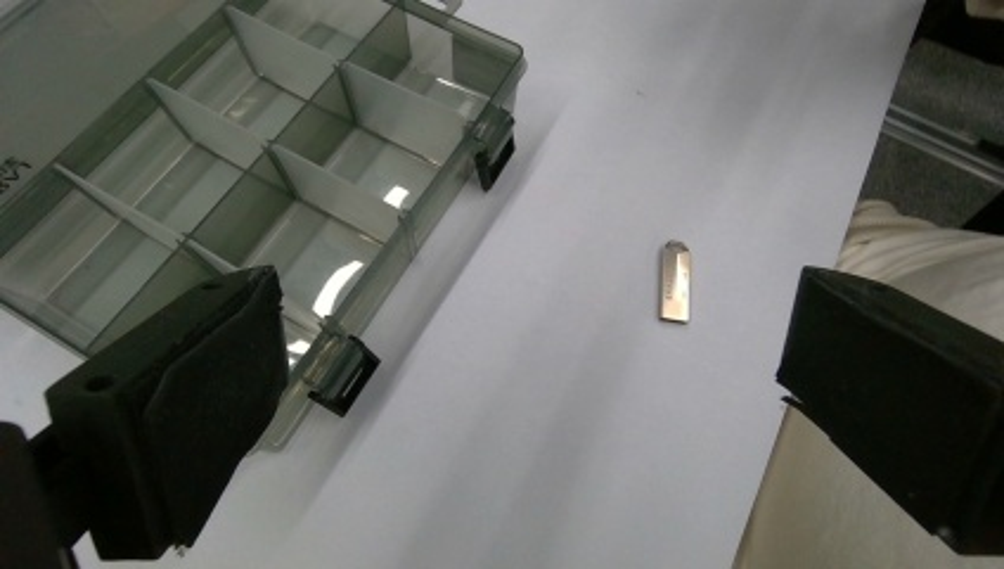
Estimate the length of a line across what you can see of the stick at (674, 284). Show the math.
Actual span ≈ 3.8 cm
Edge pixels: (674, 240), (674, 321)
Span in pixels = 321 - 240 = 81 px
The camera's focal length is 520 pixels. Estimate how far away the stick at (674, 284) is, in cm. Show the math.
Distance from the camera = focal length · actual span / span in pixels = 520 · 3.8 / 81 = 24.4 cm
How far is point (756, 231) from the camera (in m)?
0.246
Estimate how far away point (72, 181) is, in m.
0.201
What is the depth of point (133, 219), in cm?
20.9
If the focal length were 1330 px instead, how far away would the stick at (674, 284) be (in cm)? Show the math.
Distance from the camera = focal length · actual span / span in pixels = 1330 · 3.8 / 81 = 62.4 cm
